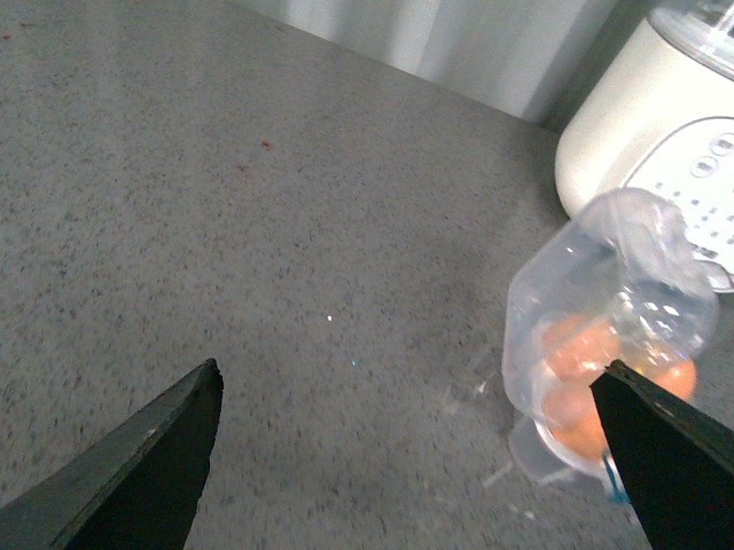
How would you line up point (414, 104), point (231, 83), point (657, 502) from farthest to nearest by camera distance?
point (414, 104)
point (231, 83)
point (657, 502)

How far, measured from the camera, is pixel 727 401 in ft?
1.116

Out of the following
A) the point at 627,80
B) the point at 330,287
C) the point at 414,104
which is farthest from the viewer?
the point at 414,104

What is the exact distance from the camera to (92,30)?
46.2cm

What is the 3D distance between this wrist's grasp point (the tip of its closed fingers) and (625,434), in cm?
4.5

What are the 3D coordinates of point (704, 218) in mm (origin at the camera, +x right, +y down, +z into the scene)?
(268, -50, 358)

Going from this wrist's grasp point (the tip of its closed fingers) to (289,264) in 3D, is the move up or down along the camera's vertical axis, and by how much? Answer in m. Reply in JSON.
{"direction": "up", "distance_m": 0.033}

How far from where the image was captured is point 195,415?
0.282 ft

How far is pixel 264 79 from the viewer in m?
0.493

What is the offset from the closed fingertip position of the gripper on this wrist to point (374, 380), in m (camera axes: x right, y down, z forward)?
(-0.004, 0.036, 0.163)

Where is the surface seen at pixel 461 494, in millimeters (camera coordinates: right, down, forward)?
(48, 108, 231)

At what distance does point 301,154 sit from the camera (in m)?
0.410

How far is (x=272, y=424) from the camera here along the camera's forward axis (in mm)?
229

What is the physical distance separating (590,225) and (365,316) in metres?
0.143

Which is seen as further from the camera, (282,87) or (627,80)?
(282,87)

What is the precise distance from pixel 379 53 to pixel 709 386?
52.6cm

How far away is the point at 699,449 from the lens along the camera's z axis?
73mm

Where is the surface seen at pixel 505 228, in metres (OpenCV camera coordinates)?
(0.127, -0.049, 0.417)

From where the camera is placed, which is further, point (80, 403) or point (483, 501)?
point (483, 501)

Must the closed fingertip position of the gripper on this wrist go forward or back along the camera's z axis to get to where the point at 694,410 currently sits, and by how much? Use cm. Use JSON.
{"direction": "back", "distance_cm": 2.0}

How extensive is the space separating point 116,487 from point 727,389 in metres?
0.429

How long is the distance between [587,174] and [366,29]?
358 mm

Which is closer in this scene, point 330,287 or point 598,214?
point 598,214

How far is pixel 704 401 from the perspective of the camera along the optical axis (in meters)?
0.333

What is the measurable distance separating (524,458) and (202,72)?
0.457m

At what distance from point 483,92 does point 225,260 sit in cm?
46.1

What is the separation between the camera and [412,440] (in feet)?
0.800
